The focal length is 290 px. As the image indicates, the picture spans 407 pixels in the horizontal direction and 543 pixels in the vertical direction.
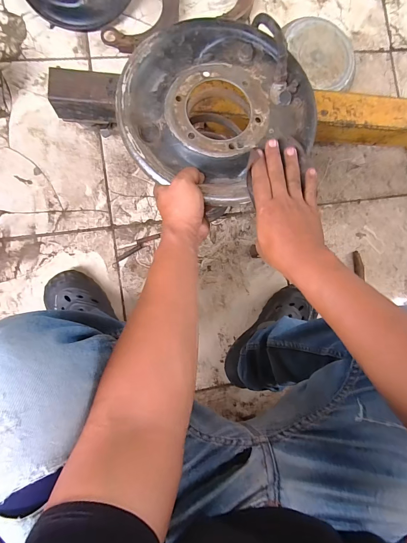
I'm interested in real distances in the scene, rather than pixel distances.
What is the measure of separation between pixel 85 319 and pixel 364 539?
0.410 meters

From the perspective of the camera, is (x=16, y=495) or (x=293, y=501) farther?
(x=293, y=501)

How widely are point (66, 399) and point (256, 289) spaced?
0.545 metres

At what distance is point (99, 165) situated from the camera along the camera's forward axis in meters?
0.675

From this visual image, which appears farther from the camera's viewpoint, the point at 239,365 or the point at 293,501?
the point at 239,365

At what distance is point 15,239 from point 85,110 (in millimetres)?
316

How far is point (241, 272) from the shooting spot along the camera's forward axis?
2.326 feet

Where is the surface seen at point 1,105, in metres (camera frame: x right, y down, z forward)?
(-0.446, -0.367, 0.647)

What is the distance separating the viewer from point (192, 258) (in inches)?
13.76

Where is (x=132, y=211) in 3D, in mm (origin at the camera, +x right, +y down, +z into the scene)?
(-165, -140, 681)

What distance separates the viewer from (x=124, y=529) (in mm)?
174

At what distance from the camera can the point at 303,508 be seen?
29.9cm

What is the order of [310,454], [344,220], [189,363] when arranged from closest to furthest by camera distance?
[189,363] < [310,454] < [344,220]

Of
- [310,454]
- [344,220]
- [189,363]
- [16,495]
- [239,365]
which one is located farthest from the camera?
[344,220]

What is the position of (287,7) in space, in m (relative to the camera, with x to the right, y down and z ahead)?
(0.215, -0.674, 0.745)

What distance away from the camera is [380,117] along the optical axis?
59.6cm

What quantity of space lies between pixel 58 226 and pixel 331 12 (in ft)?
2.910

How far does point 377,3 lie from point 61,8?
80.8 cm

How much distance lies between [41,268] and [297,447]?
0.600 metres

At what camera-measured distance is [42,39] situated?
0.663m

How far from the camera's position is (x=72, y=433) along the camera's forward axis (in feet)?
0.733

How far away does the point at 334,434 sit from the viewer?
33.1 centimetres

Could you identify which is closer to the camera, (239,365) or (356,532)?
(356,532)
